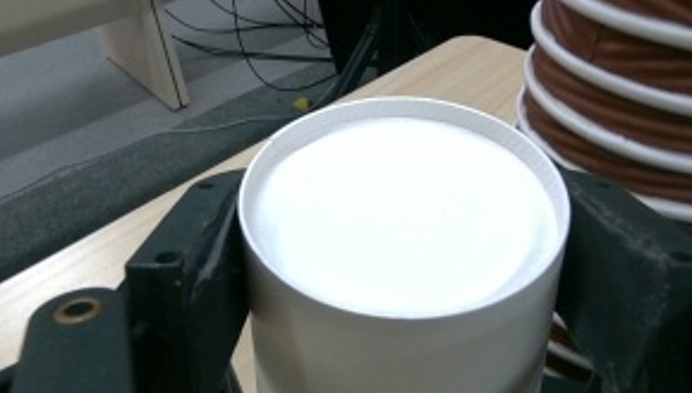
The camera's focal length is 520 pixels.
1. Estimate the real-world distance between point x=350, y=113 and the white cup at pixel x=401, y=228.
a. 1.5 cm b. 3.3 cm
b.
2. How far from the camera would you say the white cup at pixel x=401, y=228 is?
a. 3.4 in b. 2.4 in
a.
